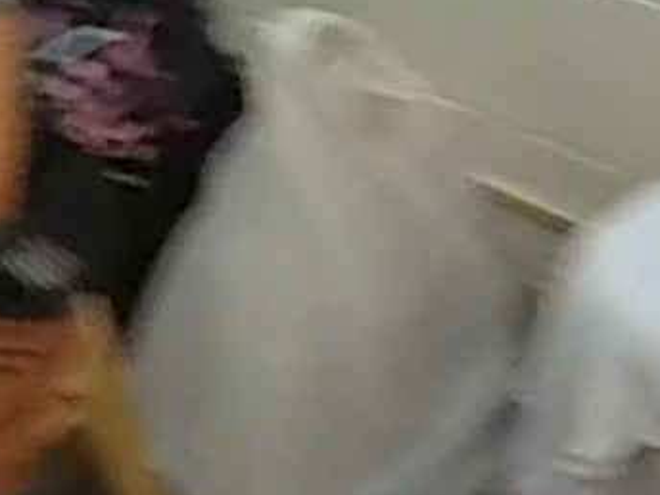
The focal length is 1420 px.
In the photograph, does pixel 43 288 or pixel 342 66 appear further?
pixel 342 66

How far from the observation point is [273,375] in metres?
1.498

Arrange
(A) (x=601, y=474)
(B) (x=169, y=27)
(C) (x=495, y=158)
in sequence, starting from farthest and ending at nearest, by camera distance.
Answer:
(B) (x=169, y=27)
(C) (x=495, y=158)
(A) (x=601, y=474)

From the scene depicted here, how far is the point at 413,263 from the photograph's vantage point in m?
1.463

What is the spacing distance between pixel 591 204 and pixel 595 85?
0.448 ft

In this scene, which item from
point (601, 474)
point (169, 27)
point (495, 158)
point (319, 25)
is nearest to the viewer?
point (601, 474)

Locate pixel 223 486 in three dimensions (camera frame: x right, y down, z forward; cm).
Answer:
(-11.8, 26.6, 157.1)

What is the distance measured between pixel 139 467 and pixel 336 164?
0.380 meters

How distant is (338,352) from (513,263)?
237mm

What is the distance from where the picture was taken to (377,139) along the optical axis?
1389 mm

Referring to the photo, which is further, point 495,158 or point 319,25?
point 495,158

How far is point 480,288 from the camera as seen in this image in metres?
1.541

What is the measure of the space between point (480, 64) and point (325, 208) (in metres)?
0.363

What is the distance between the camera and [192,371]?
5.164 feet

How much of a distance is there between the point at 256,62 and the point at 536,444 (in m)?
0.471

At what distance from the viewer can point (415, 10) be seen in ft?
5.376

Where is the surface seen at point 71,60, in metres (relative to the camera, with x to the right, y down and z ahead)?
(-0.294, -0.213, 1.612)

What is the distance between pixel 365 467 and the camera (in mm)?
1509

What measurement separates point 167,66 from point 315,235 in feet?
1.388

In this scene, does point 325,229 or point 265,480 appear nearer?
point 325,229

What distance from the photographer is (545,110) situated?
1.637 metres

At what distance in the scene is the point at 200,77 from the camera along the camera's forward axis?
1723 millimetres

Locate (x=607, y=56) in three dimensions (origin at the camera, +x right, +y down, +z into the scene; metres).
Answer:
(0.295, -0.203, 1.523)
